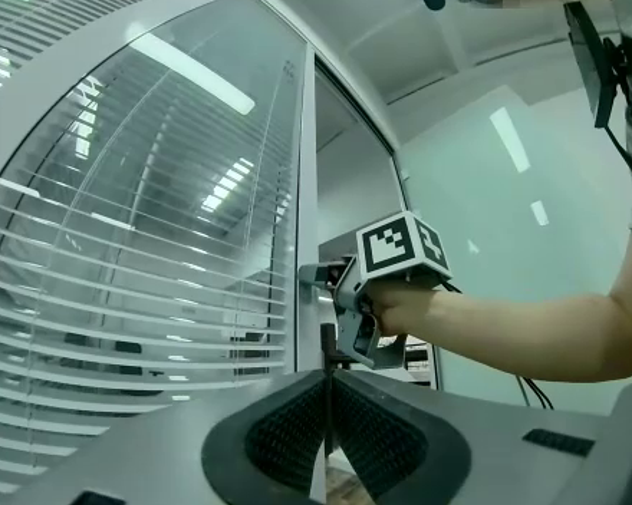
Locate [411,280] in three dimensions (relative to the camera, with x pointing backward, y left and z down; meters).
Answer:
(-0.206, -0.097, 0.028)

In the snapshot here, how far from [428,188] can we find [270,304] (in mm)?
1261

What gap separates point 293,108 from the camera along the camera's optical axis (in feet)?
1.741

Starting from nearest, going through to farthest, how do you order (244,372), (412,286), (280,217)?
(412,286)
(244,372)
(280,217)

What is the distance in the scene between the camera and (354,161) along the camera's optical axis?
104.06 inches

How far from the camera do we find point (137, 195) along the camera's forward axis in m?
0.217

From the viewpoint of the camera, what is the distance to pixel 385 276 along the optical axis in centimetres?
20.6

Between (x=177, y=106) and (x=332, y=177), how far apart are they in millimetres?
2699

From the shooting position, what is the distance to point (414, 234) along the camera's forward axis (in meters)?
0.199

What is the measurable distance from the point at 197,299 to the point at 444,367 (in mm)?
1109

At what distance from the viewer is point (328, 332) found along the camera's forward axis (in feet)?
6.870

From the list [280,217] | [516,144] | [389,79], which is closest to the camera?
[280,217]

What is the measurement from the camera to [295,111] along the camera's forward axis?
20.87 inches

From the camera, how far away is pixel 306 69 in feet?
2.273

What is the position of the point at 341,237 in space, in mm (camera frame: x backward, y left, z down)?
(-2460, -286, -175)

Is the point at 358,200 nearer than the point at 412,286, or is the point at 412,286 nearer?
the point at 412,286

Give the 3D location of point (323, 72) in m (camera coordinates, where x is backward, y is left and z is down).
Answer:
(-0.959, -0.029, -0.942)

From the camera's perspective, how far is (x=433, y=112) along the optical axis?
6.858 ft

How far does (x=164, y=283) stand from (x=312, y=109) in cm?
61.5

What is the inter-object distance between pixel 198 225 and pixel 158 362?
0.172 meters

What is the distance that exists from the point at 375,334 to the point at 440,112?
2826 mm

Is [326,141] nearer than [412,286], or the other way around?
[412,286]

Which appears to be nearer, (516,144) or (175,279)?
(175,279)
